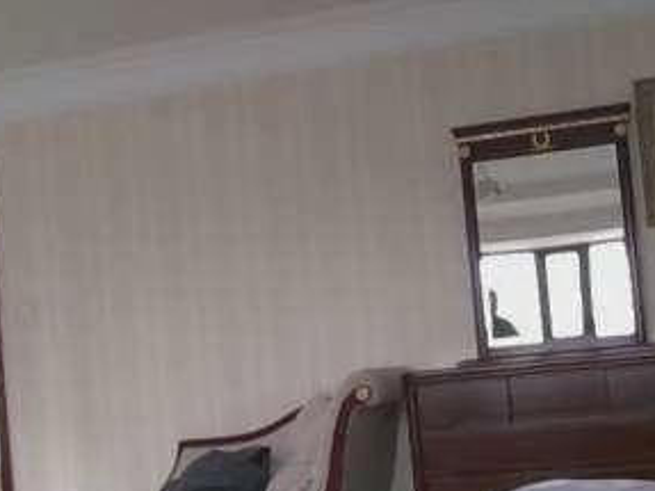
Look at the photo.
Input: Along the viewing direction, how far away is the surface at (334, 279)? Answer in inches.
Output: Estimated at 159.1in.
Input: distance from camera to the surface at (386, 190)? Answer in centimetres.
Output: About 400.7cm.
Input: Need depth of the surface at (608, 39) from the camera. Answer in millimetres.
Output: That's 3771mm.
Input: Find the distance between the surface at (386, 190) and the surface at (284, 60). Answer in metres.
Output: About 0.779m.
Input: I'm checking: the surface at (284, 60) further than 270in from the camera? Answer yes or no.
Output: no
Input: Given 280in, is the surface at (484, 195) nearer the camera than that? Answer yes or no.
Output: yes
